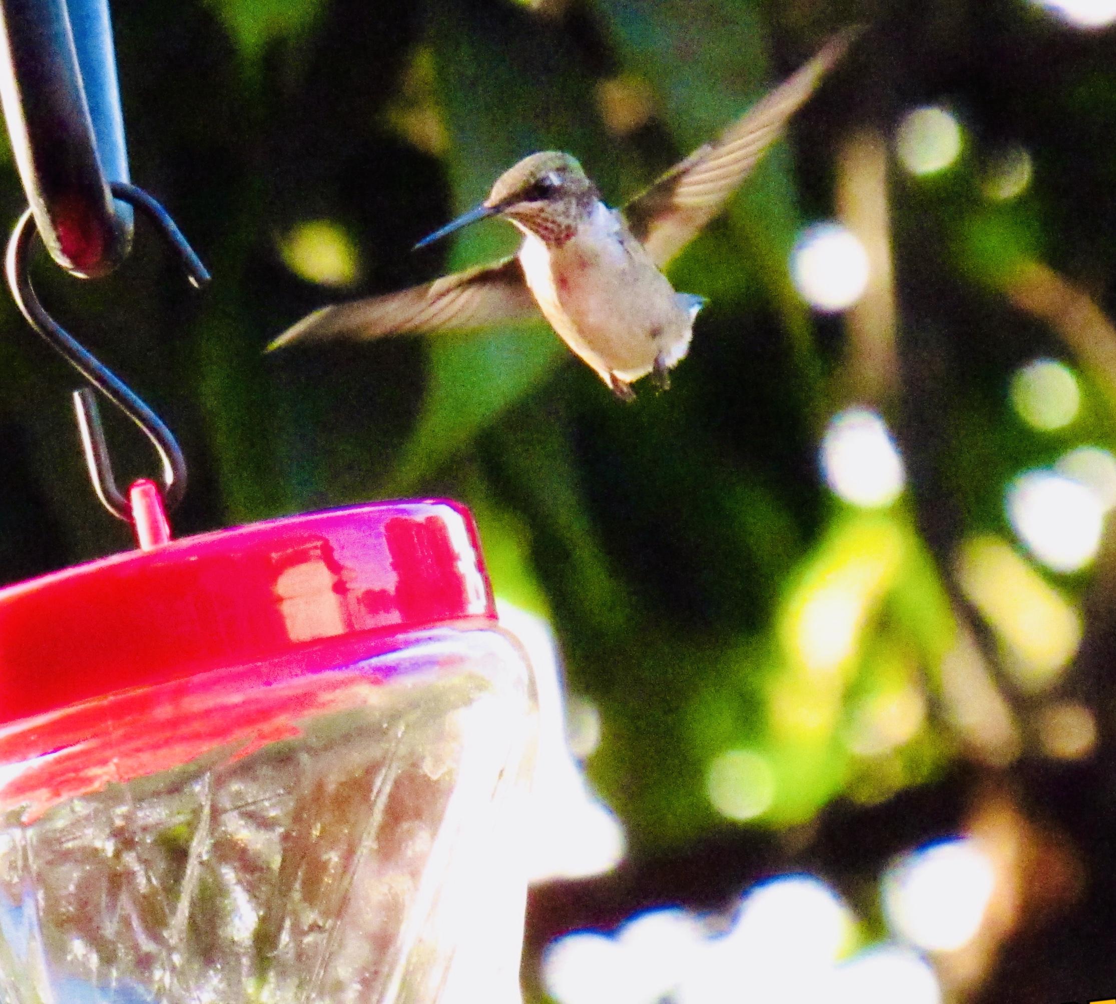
[request] Report the longest visible dimension of the hummingbird. Answer in centimeters.
[reply] About 10.3 cm.
